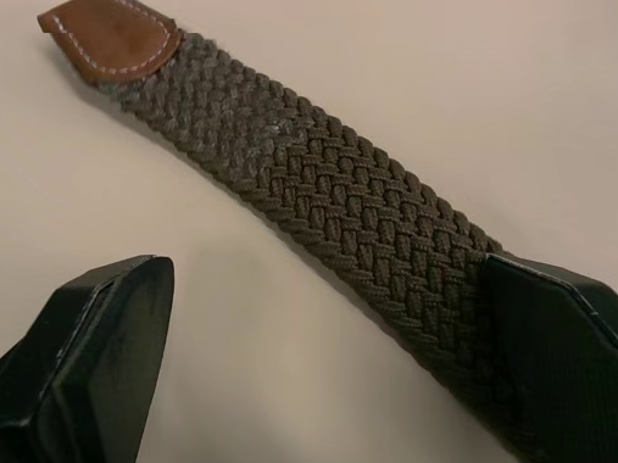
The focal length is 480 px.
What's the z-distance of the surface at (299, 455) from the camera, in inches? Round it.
Estimated at 4 inches.
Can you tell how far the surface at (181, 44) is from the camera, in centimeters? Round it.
Somewhere near 13 centimeters.
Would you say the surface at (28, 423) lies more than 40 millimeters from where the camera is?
yep
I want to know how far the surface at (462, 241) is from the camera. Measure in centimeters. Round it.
About 10 centimeters.
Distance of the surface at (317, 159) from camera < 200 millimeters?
yep
